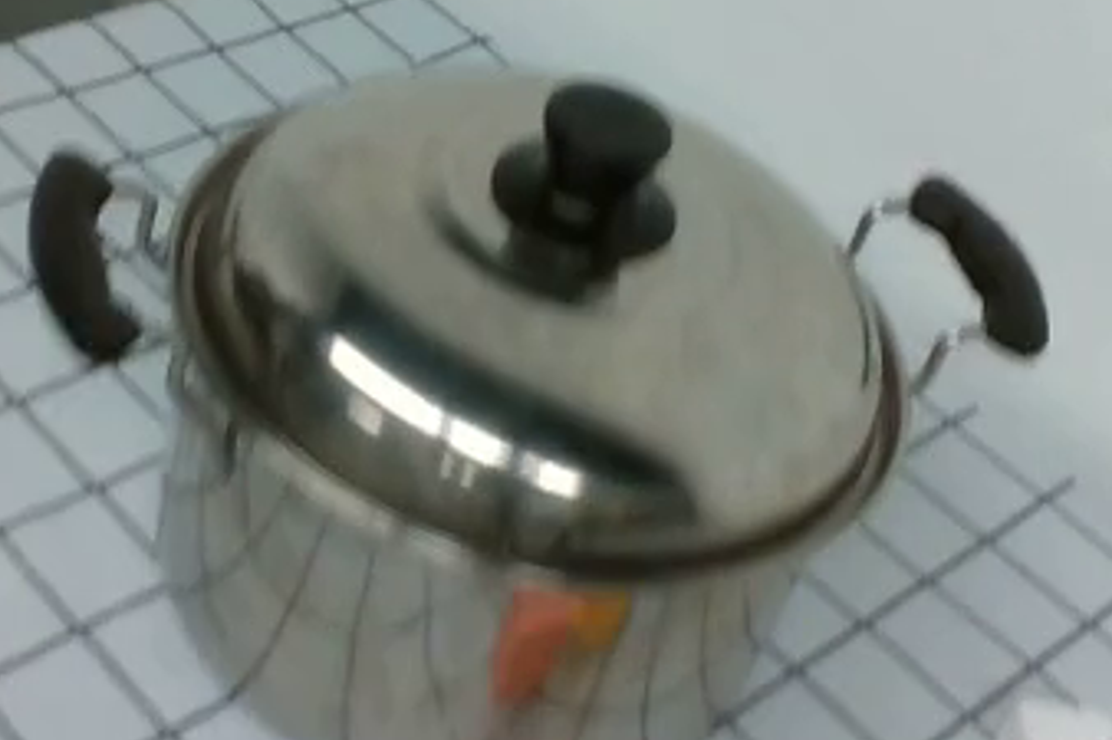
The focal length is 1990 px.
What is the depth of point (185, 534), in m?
0.62
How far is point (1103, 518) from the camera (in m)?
0.81
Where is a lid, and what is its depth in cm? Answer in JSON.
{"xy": [521, 300], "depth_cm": 55.7}
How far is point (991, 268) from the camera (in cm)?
63.5
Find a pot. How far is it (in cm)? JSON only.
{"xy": [537, 383], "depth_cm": 53.8}
